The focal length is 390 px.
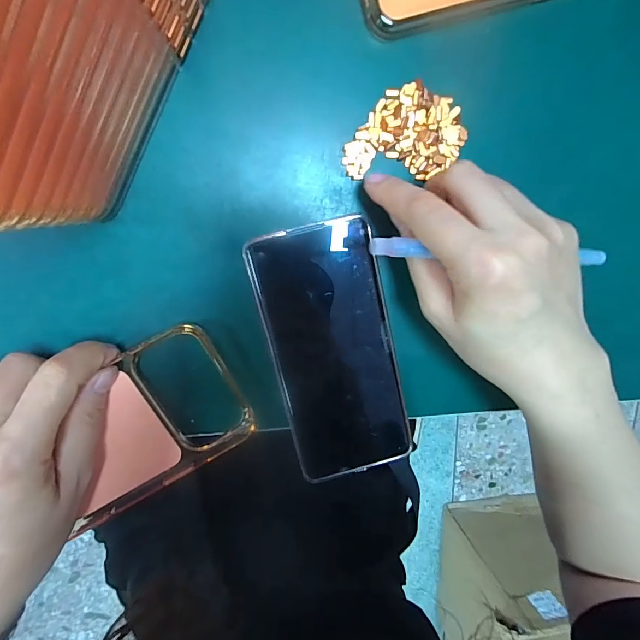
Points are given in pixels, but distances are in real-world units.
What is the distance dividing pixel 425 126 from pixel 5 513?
283 millimetres

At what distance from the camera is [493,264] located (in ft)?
0.548

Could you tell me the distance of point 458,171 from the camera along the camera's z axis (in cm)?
18.8

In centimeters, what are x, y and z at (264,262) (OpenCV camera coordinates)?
(-3.1, -3.2, 22.1)

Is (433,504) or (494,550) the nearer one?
(494,550)

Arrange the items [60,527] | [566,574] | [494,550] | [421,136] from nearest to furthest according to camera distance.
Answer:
1. [60,527]
2. [421,136]
3. [566,574]
4. [494,550]

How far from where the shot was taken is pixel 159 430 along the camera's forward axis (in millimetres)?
232

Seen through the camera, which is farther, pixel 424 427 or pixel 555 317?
pixel 424 427

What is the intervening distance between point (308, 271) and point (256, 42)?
13.9 cm

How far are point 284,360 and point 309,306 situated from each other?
37mm

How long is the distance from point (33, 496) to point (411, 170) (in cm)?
25.4

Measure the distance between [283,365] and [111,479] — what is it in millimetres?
123

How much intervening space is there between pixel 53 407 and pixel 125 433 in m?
0.055

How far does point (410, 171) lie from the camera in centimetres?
22.9

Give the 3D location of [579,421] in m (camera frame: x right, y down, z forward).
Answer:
(0.139, 0.055, 0.209)

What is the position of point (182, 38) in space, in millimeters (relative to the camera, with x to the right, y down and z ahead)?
(-66, -134, 187)

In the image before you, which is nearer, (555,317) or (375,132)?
(555,317)

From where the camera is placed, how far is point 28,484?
6.85 inches

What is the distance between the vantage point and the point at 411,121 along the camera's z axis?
22.1 cm

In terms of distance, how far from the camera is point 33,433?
17.2 centimetres

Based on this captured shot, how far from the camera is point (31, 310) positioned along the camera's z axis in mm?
230

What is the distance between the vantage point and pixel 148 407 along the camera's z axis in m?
0.229

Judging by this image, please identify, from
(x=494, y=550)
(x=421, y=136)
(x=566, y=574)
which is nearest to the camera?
(x=421, y=136)
